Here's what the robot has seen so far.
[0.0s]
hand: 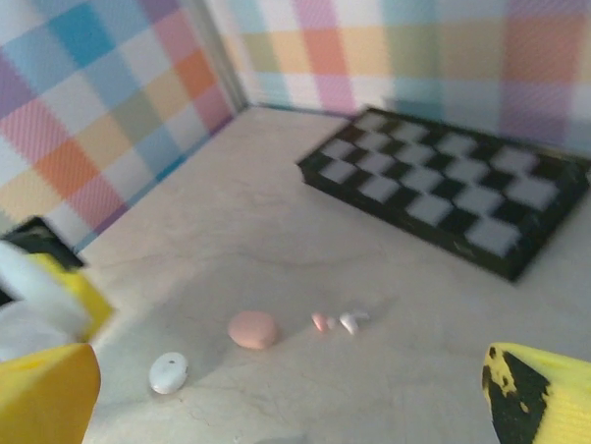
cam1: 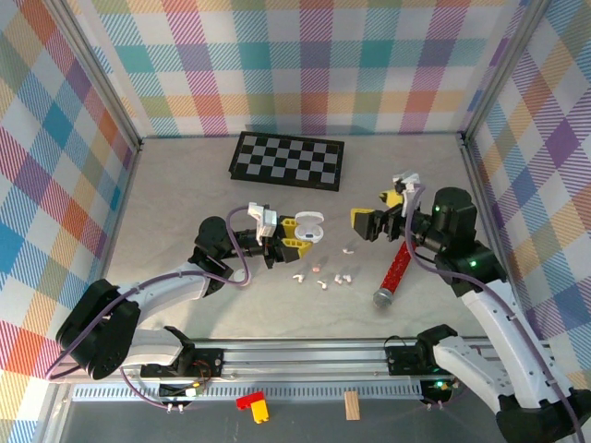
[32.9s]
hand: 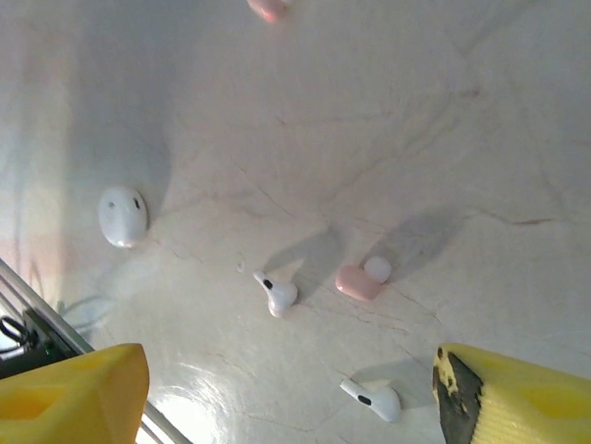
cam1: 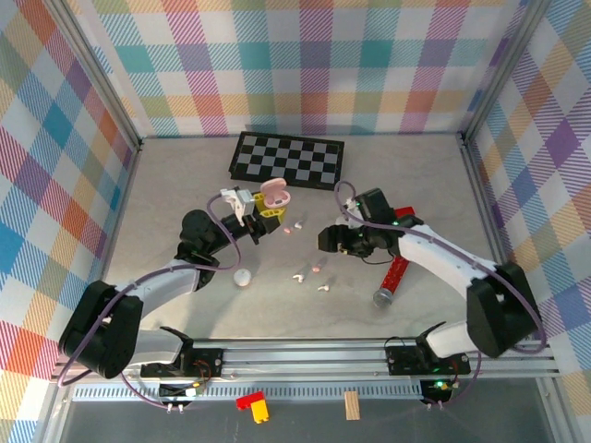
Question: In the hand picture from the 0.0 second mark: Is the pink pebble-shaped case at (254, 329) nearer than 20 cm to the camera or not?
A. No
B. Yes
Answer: A.

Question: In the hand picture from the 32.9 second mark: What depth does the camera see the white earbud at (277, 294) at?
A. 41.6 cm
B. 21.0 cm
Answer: B.

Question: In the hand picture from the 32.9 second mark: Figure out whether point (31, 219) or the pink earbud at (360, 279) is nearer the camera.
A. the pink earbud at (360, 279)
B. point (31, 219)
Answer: A.

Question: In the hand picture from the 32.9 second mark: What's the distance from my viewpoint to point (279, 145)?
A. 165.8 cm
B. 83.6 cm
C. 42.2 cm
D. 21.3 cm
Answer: D.

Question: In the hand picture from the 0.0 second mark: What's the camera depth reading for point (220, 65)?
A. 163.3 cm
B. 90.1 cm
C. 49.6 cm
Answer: B.

